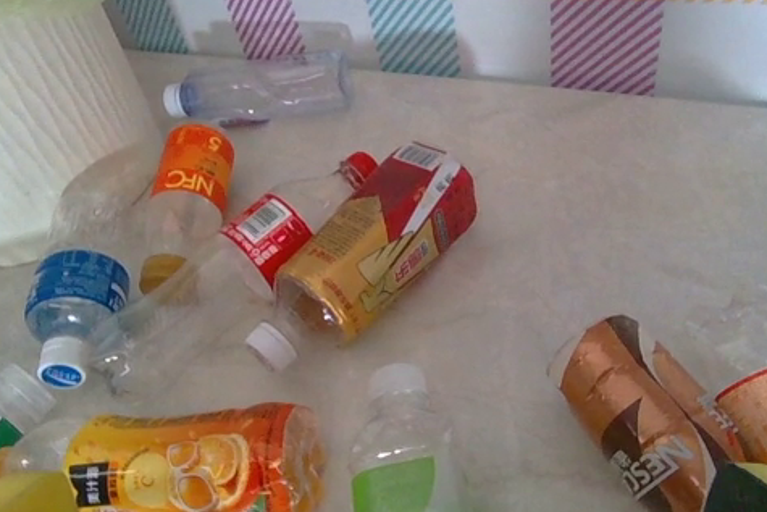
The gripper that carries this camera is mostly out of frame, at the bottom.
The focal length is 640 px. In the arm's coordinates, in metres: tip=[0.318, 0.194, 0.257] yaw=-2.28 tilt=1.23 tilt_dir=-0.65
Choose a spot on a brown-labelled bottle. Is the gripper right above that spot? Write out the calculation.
Brown-labelled bottle: pixel (633, 415)
Spot straight below the gripper: below the picture
Offset right in the picture ≈ 0.079 m
Offset up in the picture ≈ 0.110 m
Picture right, in the arm's axes = (cos(yaw), sin(yaw)) = (cos(-2.28), sin(-2.28)) = (-0.651, -0.759)
Picture up, in the arm's axes = (-sin(yaw), cos(yaw)) = (0.759, -0.651)
Move = offset right × picture right + offset up × picture up = 0.079 × (-0.651, -0.759) + 0.110 × (0.759, -0.651) = (0.032, -0.132) m
Target = tip + move = (0.318, 0.194) + (0.032, -0.132) = (0.350, 0.062) m
Distance to move = √(0.032² + (-0.132)²) = 0.136 m
Lined up (within 0.02 m)? 0.136 ≥ 0.02, so no
